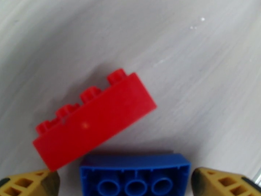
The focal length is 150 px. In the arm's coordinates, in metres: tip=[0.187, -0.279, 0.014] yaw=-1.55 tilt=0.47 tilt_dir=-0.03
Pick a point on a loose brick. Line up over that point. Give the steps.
Loose brick: pixel (135, 186)
Where the gripper would land: (126, 180)
Error right in the picture ≈ 0.005 m
Error up in the picture ≈ -0.001 m
Picture right, in the arm's axes = (cos(yaw), sin(yaw)) = (cos(-1.55), sin(-1.55)) = (0.021, -1.000)
Picture up, in the arm's axes = (-sin(yaw), cos(yaw)) = (1.000, 0.021)
Move = error right × picture right + error up × picture up = 0.005 × (0.021, -1.000) + (-0.001) × (1.000, 0.021) = (-0.001, -0.005) m
Target = tip + move = (0.187, -0.279) + (-0.001, -0.005) = (0.186, -0.284) m
Distance to move = √((-0.001)² + (-0.005)²) = 0.005 m
Lined up before moving (within 0.02 m)? 0.005 < 0.02, so yes
